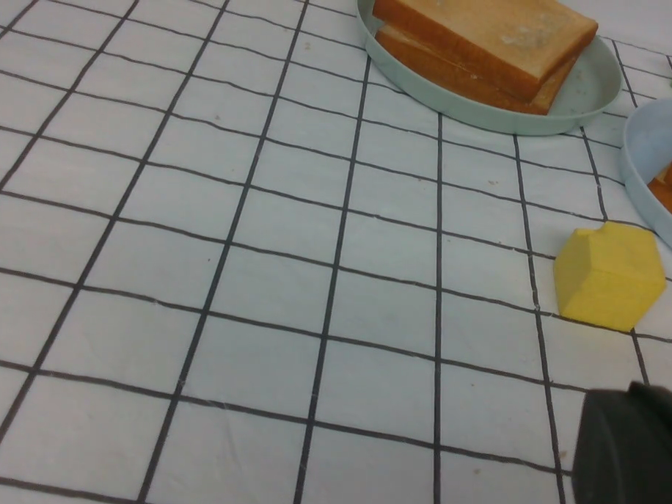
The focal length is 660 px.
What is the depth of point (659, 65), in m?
0.556
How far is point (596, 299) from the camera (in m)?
0.313
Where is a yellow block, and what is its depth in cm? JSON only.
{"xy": [609, 266], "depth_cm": 30.3}
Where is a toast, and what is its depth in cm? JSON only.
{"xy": [510, 39], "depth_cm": 42.4}
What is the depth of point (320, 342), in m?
0.280
